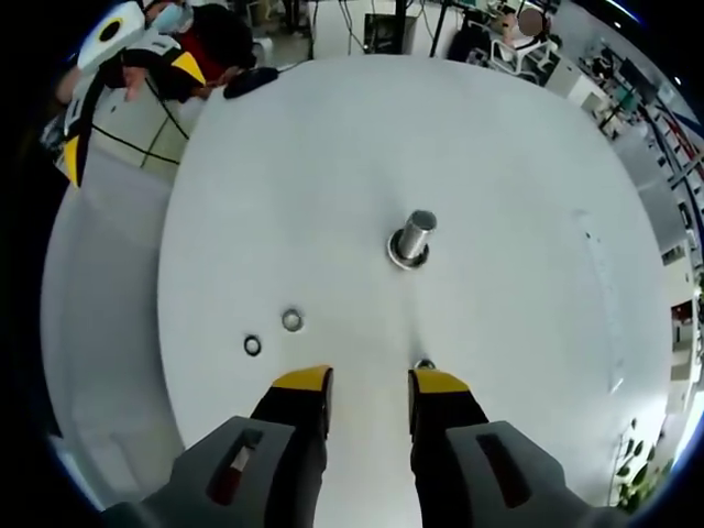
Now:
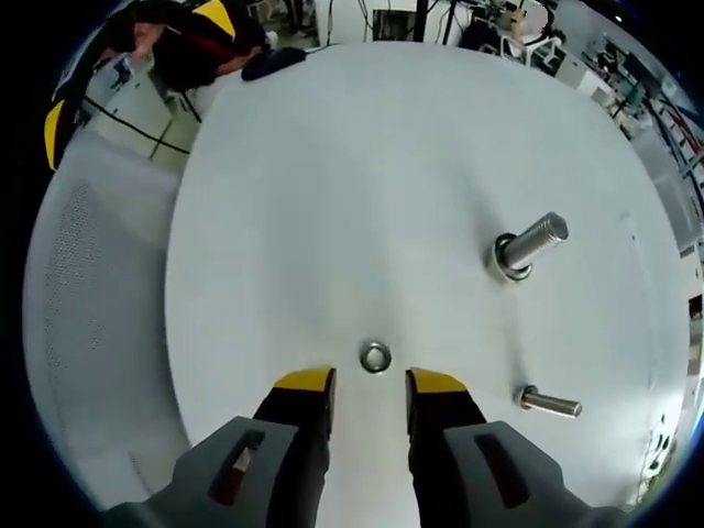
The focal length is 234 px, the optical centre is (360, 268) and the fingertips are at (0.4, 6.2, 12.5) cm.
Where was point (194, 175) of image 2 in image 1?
[182, 185]
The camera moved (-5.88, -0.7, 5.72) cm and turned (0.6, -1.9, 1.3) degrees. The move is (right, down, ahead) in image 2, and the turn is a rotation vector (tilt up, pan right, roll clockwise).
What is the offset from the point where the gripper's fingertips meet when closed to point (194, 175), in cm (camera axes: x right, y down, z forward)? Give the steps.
Same point in image 1: (182, 185)
Lens distortion: too large to triangulate
Depth by eye ≈ 18.9 cm
Right of the camera ≈ -17.8 cm
Down from the camera ≈ -10.0 cm
From the fingertips = (right, down, depth) − fingertips = (-17.8, -10.0, 18.9) − (0.4, 6.2, 12.5) = (-18.2, -16.2, 6.4) cm
Between the fingers? no
